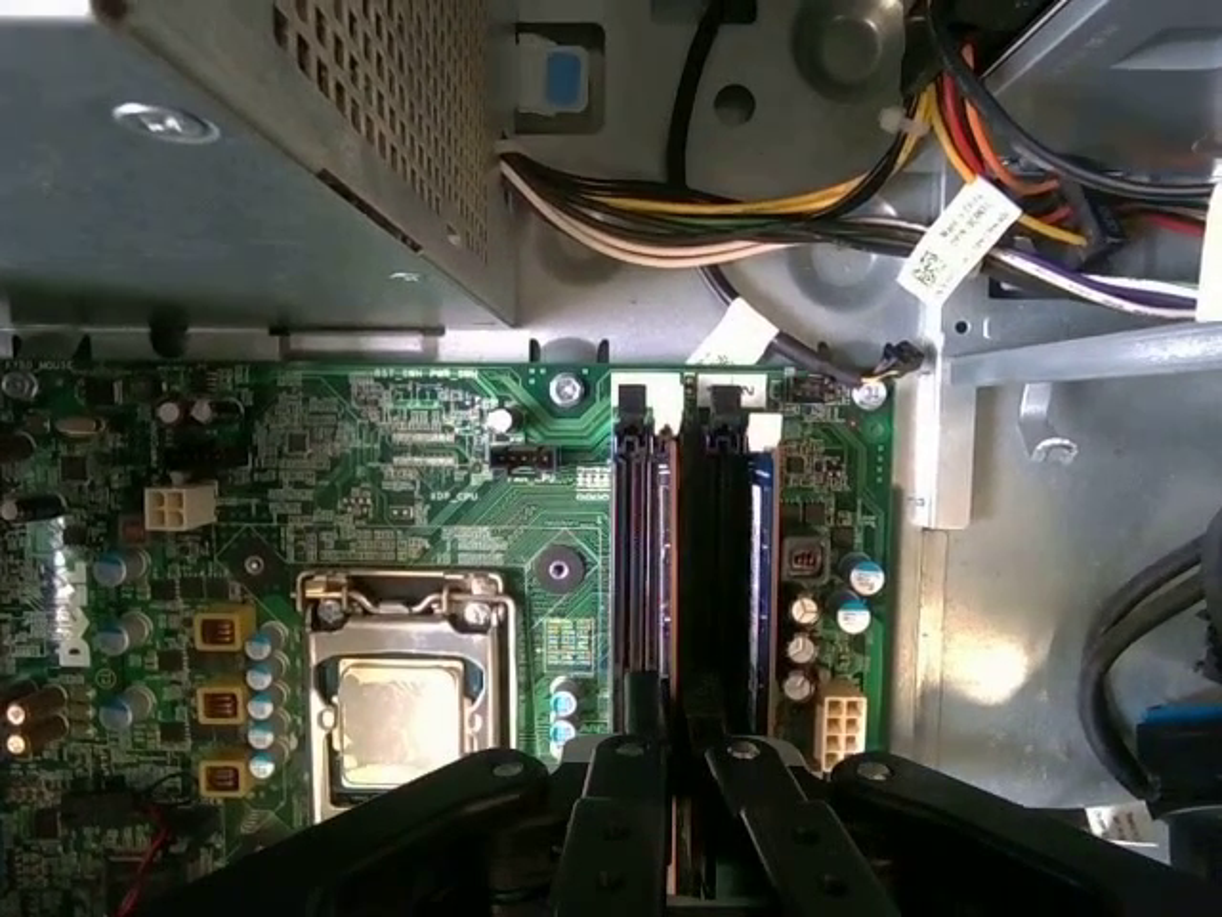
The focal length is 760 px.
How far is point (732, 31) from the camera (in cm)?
18.4
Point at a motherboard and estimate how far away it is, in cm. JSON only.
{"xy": [298, 583], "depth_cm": 18.0}
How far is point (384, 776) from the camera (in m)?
0.184
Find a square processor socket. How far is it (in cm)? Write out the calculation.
Position in the image: (401, 707)
Endpoints: (337, 725), (464, 725)
Span in the image = 464 − 337 = 127 px
Real span ≈ 3.1 cm
Distance from the camera = focal length × real span / span in the image = 760 × 3.1 / 127 = 18.6 cm
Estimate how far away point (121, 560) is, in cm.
17.7
